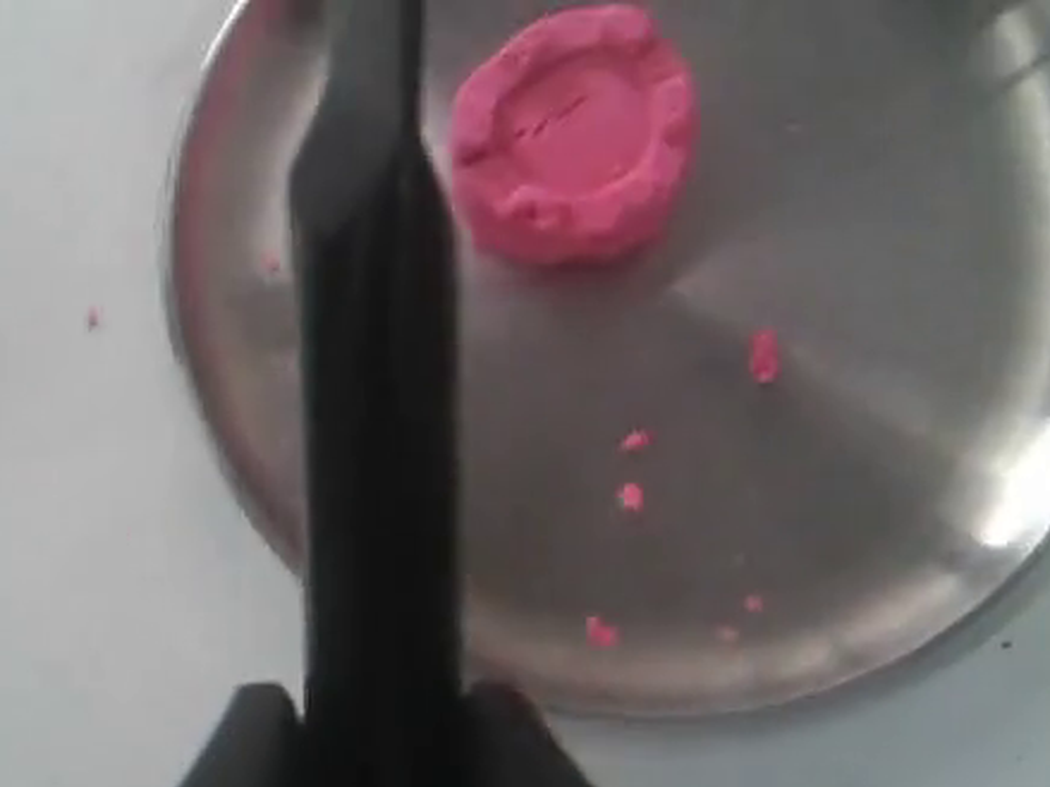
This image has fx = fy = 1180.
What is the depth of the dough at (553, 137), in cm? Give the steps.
Actual size: about 6.6 cm
Edge pixels: (448, 143), (696, 130)
Size in pixels = sqrt((696 - 448)^2 + (143 - 130)^2) = 248 px
Distance = focal length * actual size / size in pixels = 1180 * 6.6 / 248 = 31.4 cm
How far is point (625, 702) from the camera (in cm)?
30.4
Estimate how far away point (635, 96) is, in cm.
31.9
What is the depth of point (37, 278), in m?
0.352
